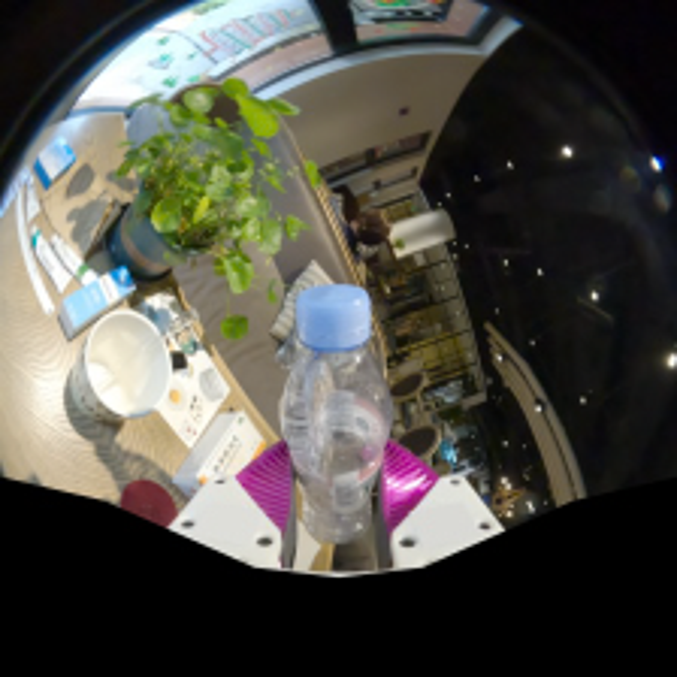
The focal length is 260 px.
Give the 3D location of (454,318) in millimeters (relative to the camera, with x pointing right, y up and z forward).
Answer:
(2759, 439, 5939)

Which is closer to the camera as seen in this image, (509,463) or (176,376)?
(176,376)

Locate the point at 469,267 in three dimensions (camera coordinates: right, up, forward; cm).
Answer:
(287.3, 154.1, 520.8)

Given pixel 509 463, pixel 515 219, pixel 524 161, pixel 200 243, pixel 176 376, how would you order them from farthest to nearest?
pixel 509 463
pixel 515 219
pixel 524 161
pixel 176 376
pixel 200 243

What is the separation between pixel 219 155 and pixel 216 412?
1.221ft

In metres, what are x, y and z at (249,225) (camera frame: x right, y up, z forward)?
(-0.093, 0.114, 0.242)

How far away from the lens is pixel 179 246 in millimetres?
256

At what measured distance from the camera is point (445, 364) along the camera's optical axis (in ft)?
20.493

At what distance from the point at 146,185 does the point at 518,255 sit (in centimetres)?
426.7

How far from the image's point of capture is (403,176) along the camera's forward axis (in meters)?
4.969

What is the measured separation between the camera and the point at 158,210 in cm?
18.7

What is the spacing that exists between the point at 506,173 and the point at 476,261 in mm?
2721

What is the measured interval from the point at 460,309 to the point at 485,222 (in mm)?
2498

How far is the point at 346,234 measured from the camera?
1460 mm

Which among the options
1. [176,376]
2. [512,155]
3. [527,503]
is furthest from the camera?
[527,503]

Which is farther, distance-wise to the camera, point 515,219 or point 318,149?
point 515,219

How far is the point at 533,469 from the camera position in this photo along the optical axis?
3.586m

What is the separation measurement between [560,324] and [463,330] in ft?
11.203

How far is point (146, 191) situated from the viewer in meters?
0.197

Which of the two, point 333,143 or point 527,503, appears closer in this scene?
point 333,143

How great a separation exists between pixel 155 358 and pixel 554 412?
440.6 centimetres

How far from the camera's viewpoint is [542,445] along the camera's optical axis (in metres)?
2.981

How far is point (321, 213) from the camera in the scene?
1.193m
